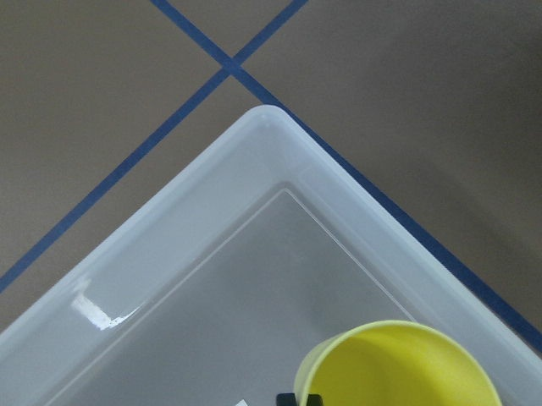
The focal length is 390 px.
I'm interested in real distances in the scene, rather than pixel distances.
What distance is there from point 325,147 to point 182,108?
11.9 centimetres

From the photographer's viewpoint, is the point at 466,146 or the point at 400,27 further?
the point at 400,27

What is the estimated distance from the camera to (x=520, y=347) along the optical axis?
0.171 m

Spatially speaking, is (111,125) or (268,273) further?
(111,125)

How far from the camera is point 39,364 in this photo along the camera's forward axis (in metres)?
0.250

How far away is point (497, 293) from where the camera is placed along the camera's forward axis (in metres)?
0.258

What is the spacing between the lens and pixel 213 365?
271mm

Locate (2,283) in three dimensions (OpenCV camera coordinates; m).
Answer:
(-0.210, 0.061, 0.306)

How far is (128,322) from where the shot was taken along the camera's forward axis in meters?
0.285

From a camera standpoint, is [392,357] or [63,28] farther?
[63,28]

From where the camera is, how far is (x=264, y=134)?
217mm

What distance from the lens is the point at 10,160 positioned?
329 millimetres

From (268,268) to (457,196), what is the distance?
141 mm

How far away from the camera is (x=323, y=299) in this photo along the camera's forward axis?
0.886ft

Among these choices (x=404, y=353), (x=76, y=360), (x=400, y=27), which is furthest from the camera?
(x=400, y=27)

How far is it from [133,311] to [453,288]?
0.707 ft

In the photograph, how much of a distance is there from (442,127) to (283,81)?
124 mm

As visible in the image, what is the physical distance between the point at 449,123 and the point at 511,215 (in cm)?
7.7

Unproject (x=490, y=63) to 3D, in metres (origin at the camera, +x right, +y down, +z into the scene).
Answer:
(0.163, -0.105, 0.291)

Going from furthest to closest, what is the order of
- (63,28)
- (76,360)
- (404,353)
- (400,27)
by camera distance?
1. (63,28)
2. (400,27)
3. (76,360)
4. (404,353)

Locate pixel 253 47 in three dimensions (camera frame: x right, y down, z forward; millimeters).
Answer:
(-14, -128, 321)

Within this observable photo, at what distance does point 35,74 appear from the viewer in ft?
1.128

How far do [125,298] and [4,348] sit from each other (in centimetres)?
7.6
